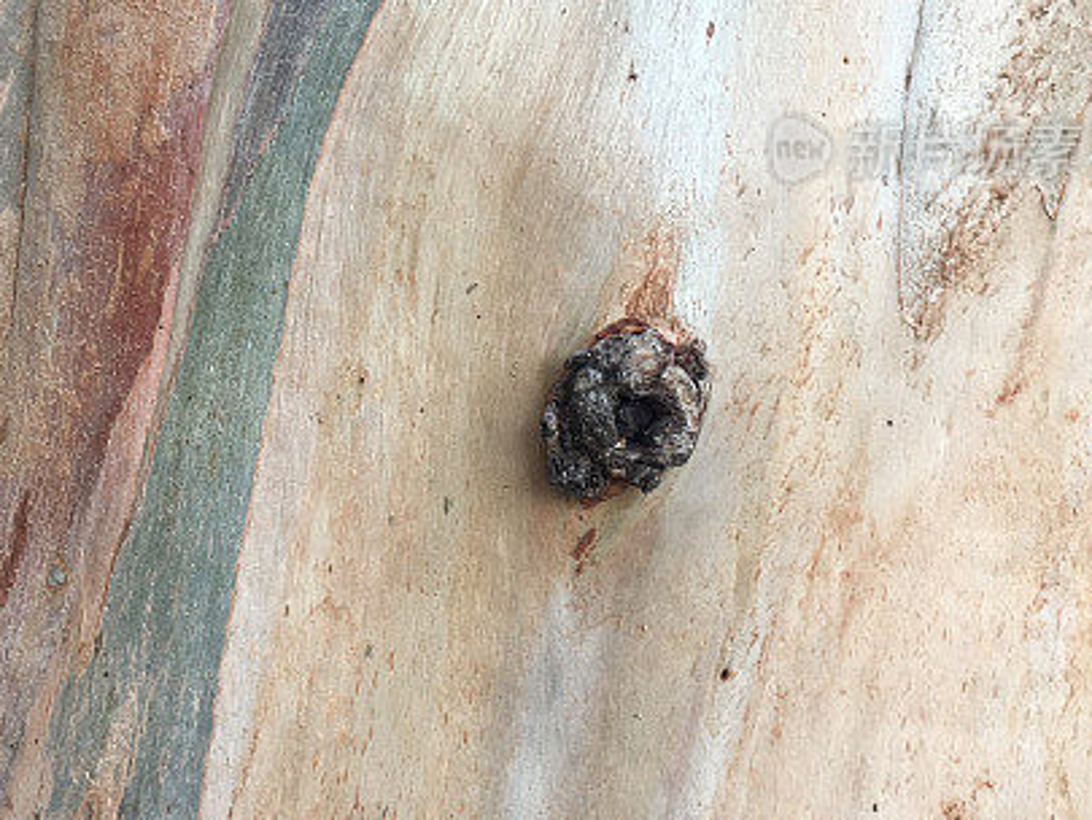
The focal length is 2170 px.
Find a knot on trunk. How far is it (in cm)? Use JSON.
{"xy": [624, 411], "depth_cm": 64.5}
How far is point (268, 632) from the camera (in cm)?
65.2
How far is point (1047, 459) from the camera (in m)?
0.705
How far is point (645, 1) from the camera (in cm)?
66.0
